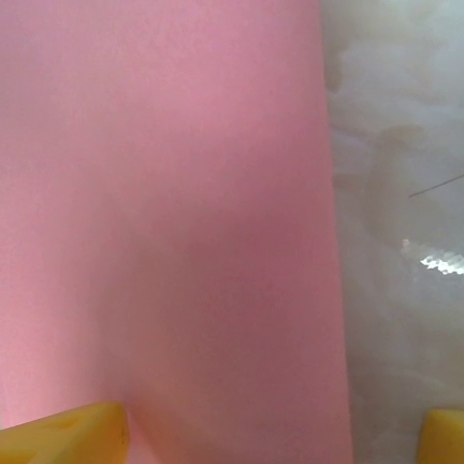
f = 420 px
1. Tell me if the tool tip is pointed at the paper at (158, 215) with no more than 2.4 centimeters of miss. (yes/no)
No.
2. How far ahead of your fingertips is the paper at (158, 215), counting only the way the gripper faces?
11 millimeters.
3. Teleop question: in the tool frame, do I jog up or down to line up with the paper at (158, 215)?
Up.
